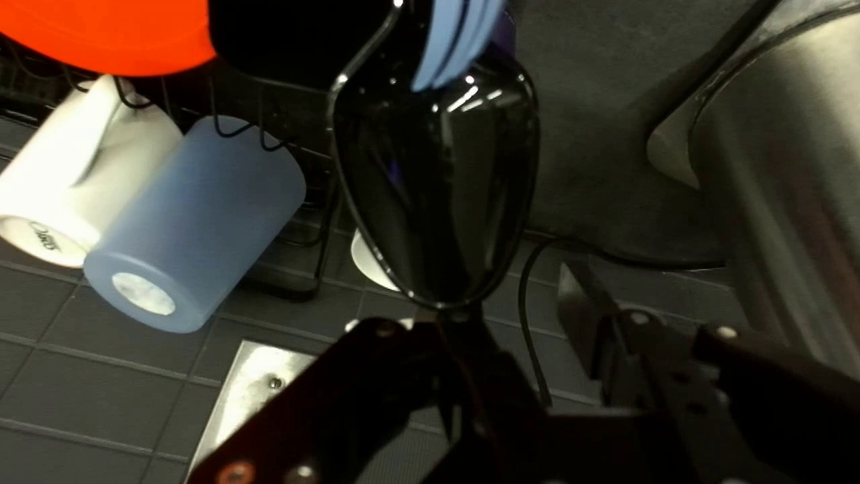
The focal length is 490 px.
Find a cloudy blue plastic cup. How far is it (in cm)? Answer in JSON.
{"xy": [201, 214], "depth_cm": 28.4}
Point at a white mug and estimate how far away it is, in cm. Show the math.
Pixel: (87, 192)
Opposite edges: (33, 135), (123, 207)
Size in pixels = sqrt((123 - 33)^2 + (207 - 135)^2) = 115 px
Physical size ≈ 6.7 cm
Depth = focal length * physical size / size in pixels = 490 * 6.7 / 115 = 28.5 cm
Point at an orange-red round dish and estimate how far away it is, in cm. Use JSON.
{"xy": [114, 33], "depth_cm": 23.3}
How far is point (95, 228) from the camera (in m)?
0.28
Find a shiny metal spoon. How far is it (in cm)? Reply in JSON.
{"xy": [436, 187], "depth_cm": 12.1}
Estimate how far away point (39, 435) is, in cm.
28.8
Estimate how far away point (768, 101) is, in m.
0.26
